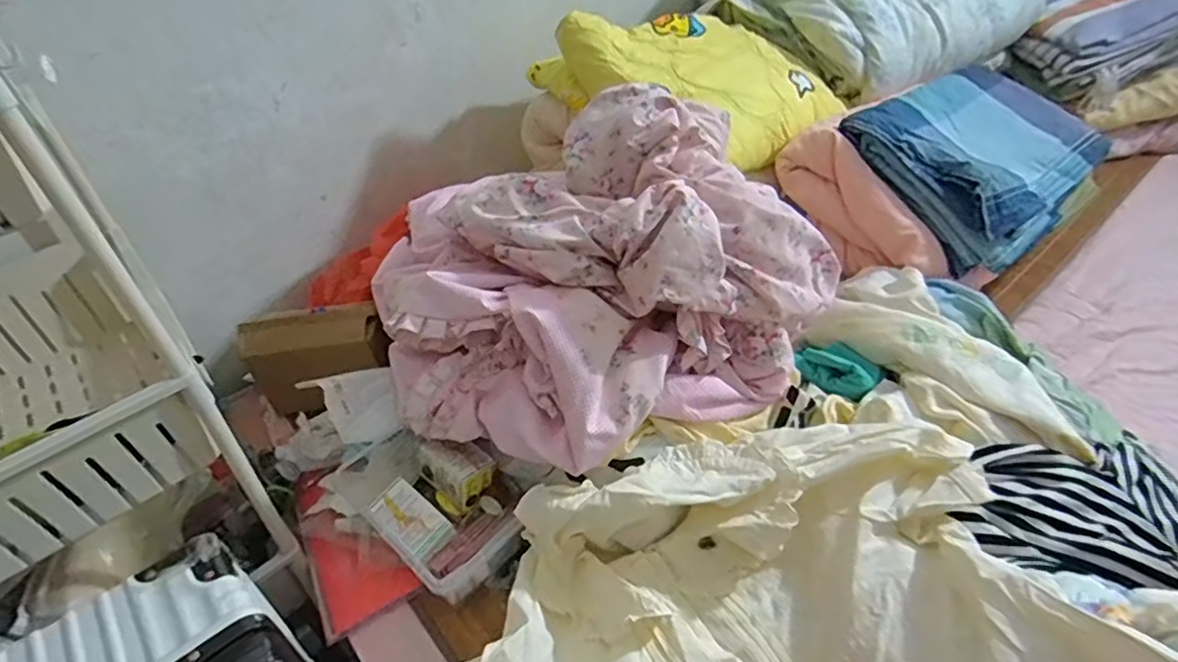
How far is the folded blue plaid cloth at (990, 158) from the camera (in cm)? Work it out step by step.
Opposite edges: (887, 99), (1014, 263)
True span ≈ 30.1 cm
Span in the image = √((1014 - 887)² + (263 - 99)²) = 207 px
Focal length ≈ 620 px
Distance from the camera = focal length × true span / span in the image = 620 × 30.1 / 207 = 90.2 cm
